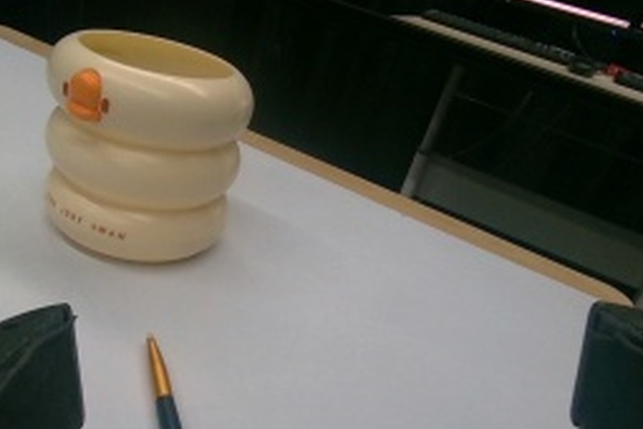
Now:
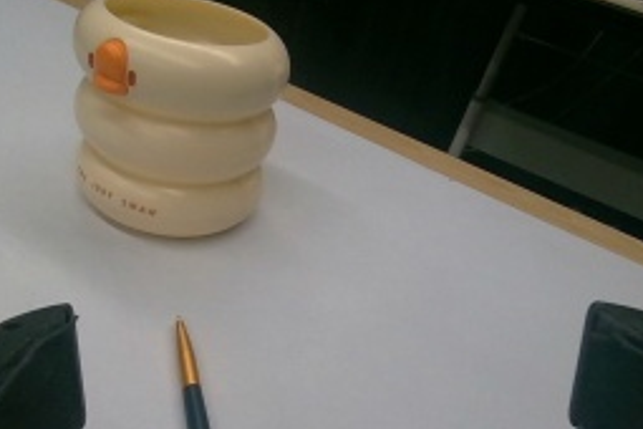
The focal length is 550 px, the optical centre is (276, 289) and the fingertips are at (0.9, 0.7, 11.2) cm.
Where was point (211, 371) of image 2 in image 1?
[183, 385]
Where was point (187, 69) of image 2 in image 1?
[159, 98]
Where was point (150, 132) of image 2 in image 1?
[120, 158]
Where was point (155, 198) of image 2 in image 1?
[124, 222]
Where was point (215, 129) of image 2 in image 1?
[184, 157]
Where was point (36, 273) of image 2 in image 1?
[4, 294]
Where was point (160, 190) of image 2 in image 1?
[129, 215]
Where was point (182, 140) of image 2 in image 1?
[152, 166]
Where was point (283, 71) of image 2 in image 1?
[248, 105]
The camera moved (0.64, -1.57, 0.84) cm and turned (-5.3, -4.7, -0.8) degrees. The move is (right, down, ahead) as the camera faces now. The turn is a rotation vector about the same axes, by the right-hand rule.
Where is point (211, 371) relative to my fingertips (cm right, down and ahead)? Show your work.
Same point in image 1: (183, 385)
Lens distortion: small
Corrected for the turn = (183, 385) rotated by (5.3, 4.7, 0.8) degrees = (229, 332)
Disparity in y = 332 - 371 = -39 px
Pixels from centre = 332 - 289 = 43 px
Depth = (focal length * move down - pixels from centre * move ahead) / disparity = (550 * (-1.57) - 43 * 0.84) / (-39) = (-863.5 - 36.12) / (-39) = -899.62 / (-39) = 23.1 cm
Right of the camera = (x - centre x) * depth / focal length = (211 - 276) * 23.1 / 550 = -2.7 cm
Down from the camera = (y - centre y) * depth / focal length = (371 - 289) * 23.1 / 550 = 3.4 cm
Offset = (right, down, depth) - fingertips = (-2.7, 3.4, 23.1) - (0.9, 0.7, 11.2) = (-3.6, 2.7, 11.9) cm
Between the fingers? no
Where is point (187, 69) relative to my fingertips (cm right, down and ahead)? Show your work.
Same point in image 1: (159, 98)
Lens distortion: small
Corrected for the turn = (159, 98) rotated by (5.3, 4.7, 0.8) degrees = (205, 41)
Disparity in y = 41 - 69 = -28 px
Pixels from centre = 41 - 289 = -248 px
Depth = (focal length * move down - pixels from centre * move ahead) / disparity = (550 * (-1.57) - (-248) * 0.84) / (-28) = (-863.5 - (-208.32)) / (-28) = -655.18 / (-28) = 23.4 cm
Right of the camera = (x - centre x) * depth / focal length = (187 - 276) * 23.4 / 550 = -3.8 cm
Down from the camera = (y - centre y) * depth / focal length = (69 - 289) * 23.4 / 550 = -9.4 cm
Offset = (right, down, depth) - fingertips = (-3.8, -9.4, 23.4) - (0.9, 0.7, 11.2) = (-4.7, -10.1, 12.2) cm
Between the fingers? no
